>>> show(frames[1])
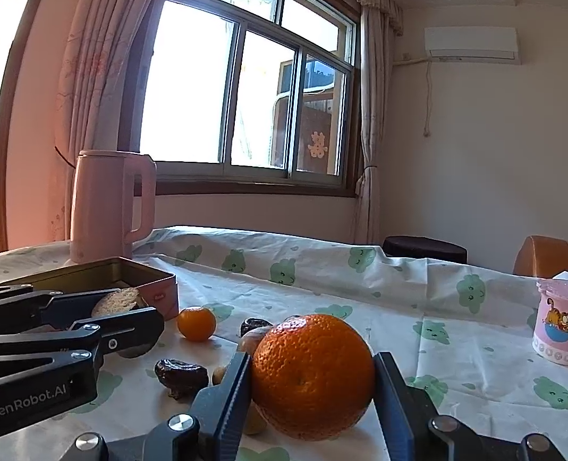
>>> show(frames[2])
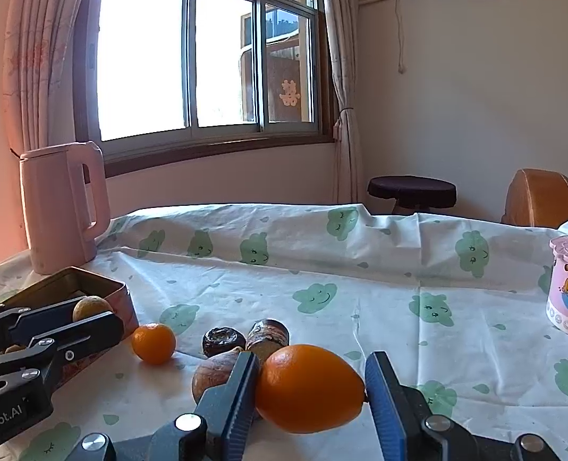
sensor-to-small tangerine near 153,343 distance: 0.24m
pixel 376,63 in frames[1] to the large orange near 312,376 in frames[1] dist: 2.69m
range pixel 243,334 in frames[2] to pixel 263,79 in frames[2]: 1.90m
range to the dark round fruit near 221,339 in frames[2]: 0.25m
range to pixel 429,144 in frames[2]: 2.26m
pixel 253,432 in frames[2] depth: 0.18m
